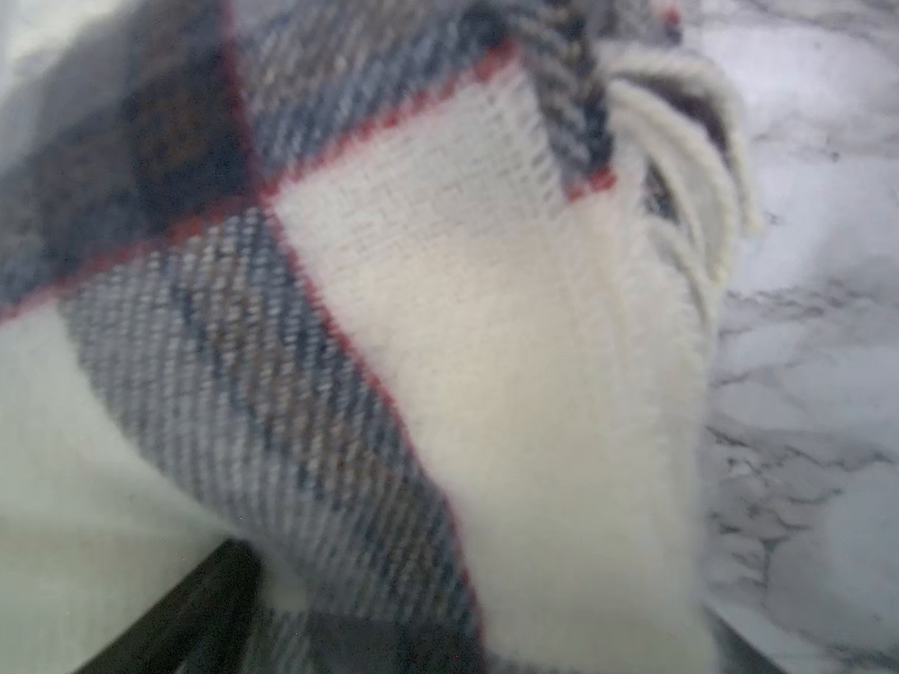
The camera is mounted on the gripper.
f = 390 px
is the cloth at (339, 269) left of the jaws
a: No
b: Yes
b
How much should the hand move up or down, in its own frame, to line up with the cloth at (339, 269)?
a: up by 72 millimeters
b: down by 72 millimeters
a
